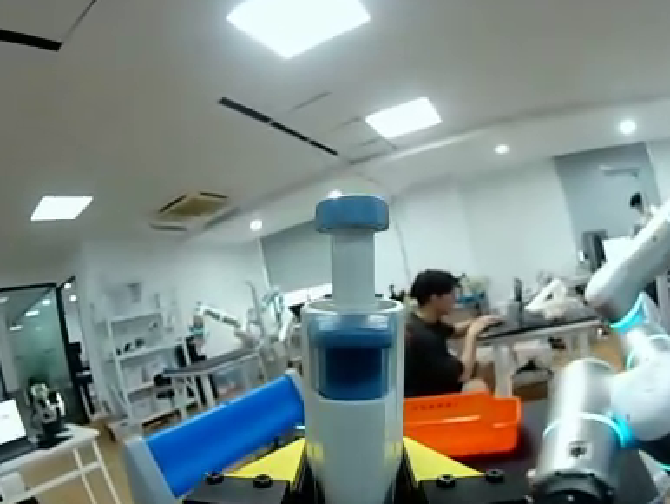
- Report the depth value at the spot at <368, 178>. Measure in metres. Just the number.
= 4.765
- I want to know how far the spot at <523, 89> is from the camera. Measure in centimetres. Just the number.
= 293.3
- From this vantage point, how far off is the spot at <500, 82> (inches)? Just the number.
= 110.3
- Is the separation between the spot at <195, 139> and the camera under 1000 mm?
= Nope.
